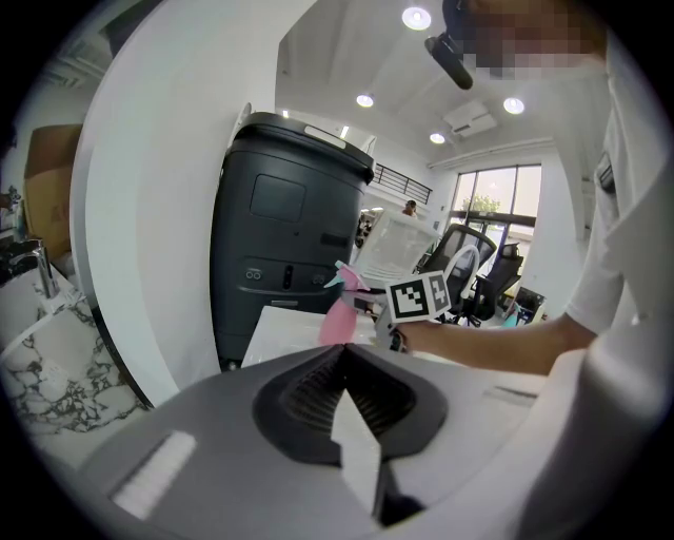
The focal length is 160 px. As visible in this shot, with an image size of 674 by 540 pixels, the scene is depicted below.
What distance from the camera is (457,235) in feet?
2.637

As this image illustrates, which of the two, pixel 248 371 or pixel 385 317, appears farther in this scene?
pixel 385 317

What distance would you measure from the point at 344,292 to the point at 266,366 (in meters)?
0.260

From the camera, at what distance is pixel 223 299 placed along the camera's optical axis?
0.465 m

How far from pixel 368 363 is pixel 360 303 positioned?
0.207m

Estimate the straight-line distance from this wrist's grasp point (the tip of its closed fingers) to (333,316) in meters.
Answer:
0.251

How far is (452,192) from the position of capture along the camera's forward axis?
5.178m

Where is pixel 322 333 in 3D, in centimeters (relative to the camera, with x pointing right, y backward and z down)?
(-4.0, -36.3, 15.5)

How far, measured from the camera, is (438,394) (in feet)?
0.153

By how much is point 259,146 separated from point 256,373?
54.9cm

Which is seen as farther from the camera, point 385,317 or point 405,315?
point 385,317

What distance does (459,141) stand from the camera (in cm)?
383.6

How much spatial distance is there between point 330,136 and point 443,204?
707.9 centimetres

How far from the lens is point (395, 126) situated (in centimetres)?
426.1

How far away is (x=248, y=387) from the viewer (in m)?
0.053

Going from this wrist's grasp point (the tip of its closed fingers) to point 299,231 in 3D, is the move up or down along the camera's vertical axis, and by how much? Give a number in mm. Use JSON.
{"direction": "up", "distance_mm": 176}

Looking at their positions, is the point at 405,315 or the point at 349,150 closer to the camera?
the point at 405,315

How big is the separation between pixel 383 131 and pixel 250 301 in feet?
21.691

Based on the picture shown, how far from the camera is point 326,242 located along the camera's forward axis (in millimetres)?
563

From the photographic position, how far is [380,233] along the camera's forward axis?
2.395 feet

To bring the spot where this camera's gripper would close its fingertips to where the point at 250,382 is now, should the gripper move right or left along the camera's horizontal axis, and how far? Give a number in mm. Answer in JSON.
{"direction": "left", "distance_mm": 48}

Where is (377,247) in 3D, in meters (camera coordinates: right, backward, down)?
(0.192, -0.783, -0.110)

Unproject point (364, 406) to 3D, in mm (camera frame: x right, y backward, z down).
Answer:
(16, -83, 88)

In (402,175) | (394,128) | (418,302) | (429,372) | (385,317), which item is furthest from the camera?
(402,175)

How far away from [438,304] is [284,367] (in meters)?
0.215

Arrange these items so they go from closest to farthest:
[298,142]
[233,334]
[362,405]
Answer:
1. [362,405]
2. [298,142]
3. [233,334]

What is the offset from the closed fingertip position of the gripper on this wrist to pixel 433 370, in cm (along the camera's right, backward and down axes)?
(3.9, 4.5, -0.3)
